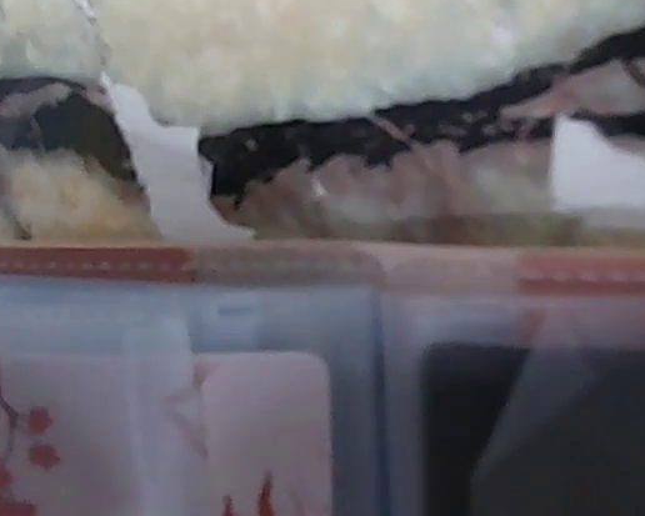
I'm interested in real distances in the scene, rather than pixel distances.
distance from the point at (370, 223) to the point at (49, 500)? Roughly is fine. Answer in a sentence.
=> distance from the point at (370, 223) to the point at (49, 500) is roughly 5cm
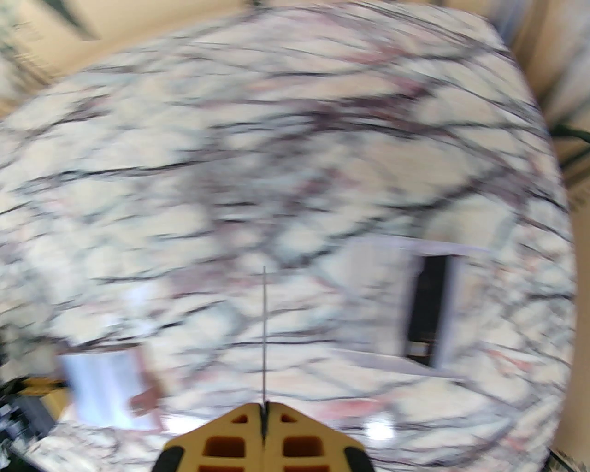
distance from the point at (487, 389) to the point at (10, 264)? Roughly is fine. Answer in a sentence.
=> distance from the point at (487, 389) to the point at (10, 264) is roughly 69cm
